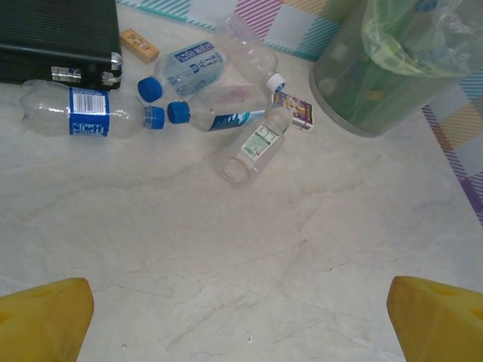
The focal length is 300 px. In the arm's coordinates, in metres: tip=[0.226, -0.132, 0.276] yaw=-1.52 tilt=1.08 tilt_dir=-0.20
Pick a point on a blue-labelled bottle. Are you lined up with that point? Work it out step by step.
Blue-labelled bottle: at (83, 111)
Going straight down, the gripper lands at: (131, 346)
Error right in the picture: about -0.101 m
Error up in the picture: about 0.226 m
Picture right, in the arm's axes = (cos(yaw), sin(yaw)) = (cos(-1.52), sin(-1.52)) = (0.051, -0.999)
Picture up, in the arm's axes = (-sin(yaw), cos(yaw)) = (0.999, 0.051)
Move = error right * picture right + error up * picture up = -0.101 * (0.051, -0.999) + 0.226 * (0.999, 0.051) = (0.221, 0.112) m
New position = tip + move = (0.226, -0.132) + (0.221, 0.112) = (0.447, -0.020) m
Distance to move = sqrt(0.221^2 + 0.112^2) = 0.248 m
Lined up (within 0.02 m)? 0.248 >= 0.02, so no
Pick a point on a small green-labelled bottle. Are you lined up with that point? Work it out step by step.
Small green-labelled bottle: at (253, 147)
Going straight down, the gripper lands at: (131, 346)
Error right in the picture: about 0.106 m
Error up in the picture: about 0.232 m
Picture right, in the arm's axes = (cos(yaw), sin(yaw)) = (cos(-1.52), sin(-1.52)) = (0.051, -0.999)
Picture up, in the arm's axes = (-sin(yaw), cos(yaw)) = (0.999, 0.051)
Move = error right * picture right + error up * picture up = 0.106 * (0.051, -0.999) + 0.232 * (0.999, 0.051) = (0.237, -0.094) m
New position = tip + move = (0.226, -0.132) + (0.237, -0.094) = (0.463, -0.226) m
Distance to move = sqrt(0.237^2 + (-0.094)^2) = 0.255 m
Lined up (within 0.02 m)? 0.255 >= 0.02, so no
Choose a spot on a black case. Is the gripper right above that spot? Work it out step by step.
Black case: at (53, 38)
Going straight down, the gripper lands at: (131, 346)
Error right in the picture: about -0.154 m
Error up in the picture: about 0.310 m
Picture right, in the arm's axes = (cos(yaw), sin(yaw)) = (cos(-1.52), sin(-1.52)) = (0.051, -0.999)
Picture up, in the arm's axes = (-sin(yaw), cos(yaw)) = (0.999, 0.051)
Move = error right * picture right + error up * picture up = -0.154 * (0.051, -0.999) + 0.310 * (0.999, 0.051) = (0.302, 0.170) m
New position = tip + move = (0.226, -0.132) + (0.302, 0.170) = (0.528, 0.038) m
Distance to move = sqrt(0.302^2 + 0.170^2) = 0.347 m
Lined up (within 0.02 m)? 0.347 >= 0.02, so no
